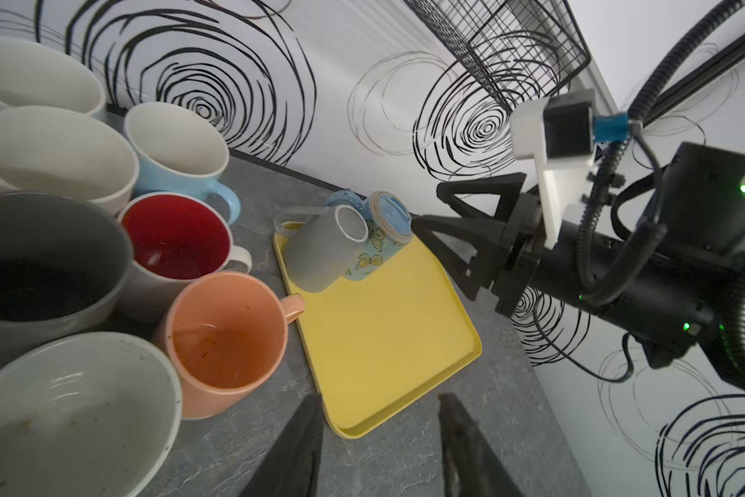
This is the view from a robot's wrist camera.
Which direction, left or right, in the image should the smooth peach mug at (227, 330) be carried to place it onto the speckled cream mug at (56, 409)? left
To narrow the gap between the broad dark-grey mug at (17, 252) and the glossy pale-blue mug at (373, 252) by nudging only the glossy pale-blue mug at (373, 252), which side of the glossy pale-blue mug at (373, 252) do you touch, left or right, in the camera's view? right
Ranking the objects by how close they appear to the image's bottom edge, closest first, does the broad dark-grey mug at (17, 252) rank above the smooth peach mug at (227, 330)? no
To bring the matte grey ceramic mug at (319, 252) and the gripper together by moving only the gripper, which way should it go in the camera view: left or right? left
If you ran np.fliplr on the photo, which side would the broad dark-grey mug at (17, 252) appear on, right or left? right
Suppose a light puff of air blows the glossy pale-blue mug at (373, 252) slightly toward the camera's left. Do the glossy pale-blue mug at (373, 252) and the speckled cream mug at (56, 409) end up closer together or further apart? closer together
